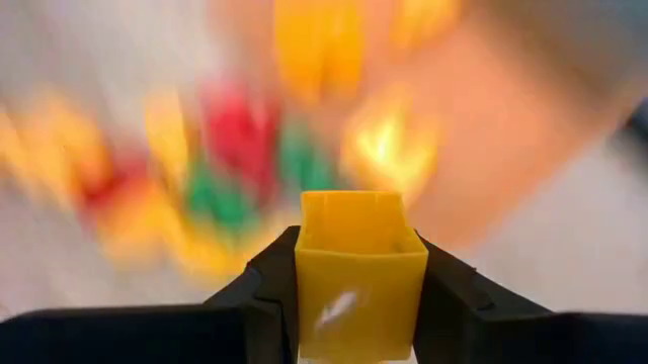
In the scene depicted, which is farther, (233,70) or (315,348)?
(233,70)

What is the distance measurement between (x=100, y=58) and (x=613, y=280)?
0.503m

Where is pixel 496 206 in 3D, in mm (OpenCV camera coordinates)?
(147, 20, 277)

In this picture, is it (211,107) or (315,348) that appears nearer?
(315,348)

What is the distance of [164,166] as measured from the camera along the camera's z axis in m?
0.274

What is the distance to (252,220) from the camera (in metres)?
0.269

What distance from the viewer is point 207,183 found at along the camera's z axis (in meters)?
0.271

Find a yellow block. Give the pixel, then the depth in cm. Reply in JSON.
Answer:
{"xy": [360, 268], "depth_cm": 7.3}

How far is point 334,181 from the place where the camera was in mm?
283

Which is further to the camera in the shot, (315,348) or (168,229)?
(168,229)

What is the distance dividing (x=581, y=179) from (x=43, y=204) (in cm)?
48.8

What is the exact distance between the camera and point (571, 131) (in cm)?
27.3

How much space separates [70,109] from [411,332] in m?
0.372

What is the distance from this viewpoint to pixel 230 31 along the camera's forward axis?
0.312m

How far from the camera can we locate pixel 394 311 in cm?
7.5

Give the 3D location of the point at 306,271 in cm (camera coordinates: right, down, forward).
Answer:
(-0.4, 2.0, 7.6)

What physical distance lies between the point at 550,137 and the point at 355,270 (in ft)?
0.915

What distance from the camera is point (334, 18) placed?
269 millimetres
